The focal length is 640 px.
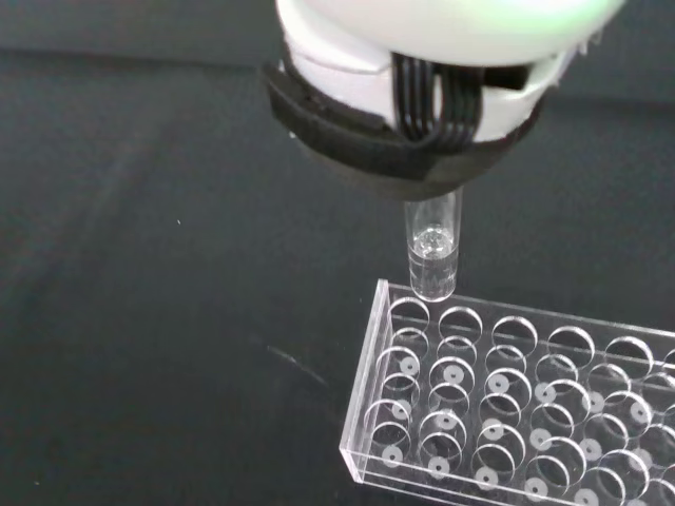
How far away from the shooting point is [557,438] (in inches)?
13.21

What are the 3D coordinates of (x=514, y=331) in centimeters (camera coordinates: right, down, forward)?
(9.7, 4.4, 36.2)

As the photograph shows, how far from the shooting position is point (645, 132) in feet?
1.394

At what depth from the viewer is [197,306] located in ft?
1.301

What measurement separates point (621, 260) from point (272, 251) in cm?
21.1

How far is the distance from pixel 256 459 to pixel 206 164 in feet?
0.674

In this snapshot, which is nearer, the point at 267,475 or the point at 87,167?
the point at 267,475

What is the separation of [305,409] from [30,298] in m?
0.192

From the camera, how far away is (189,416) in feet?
1.193

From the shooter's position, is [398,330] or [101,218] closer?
[398,330]

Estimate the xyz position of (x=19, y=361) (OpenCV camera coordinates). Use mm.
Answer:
(-192, 64, 390)

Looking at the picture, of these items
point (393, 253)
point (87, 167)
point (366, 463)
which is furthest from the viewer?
point (87, 167)

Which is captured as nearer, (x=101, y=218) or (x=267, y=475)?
(x=267, y=475)

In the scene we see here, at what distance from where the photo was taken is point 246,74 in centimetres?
48.6

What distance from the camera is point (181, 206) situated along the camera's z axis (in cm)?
43.3

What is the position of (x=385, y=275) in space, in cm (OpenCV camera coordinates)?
(2.8, 1.3, 39.4)

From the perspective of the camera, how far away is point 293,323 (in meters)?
0.385

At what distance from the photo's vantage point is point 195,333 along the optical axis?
388 millimetres

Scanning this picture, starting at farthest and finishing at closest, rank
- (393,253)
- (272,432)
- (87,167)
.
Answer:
(87,167) → (393,253) → (272,432)

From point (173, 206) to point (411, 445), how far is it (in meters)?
0.221

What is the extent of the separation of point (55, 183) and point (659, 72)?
425mm

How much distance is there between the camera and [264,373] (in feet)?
1.219

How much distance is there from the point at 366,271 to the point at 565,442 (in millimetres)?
146
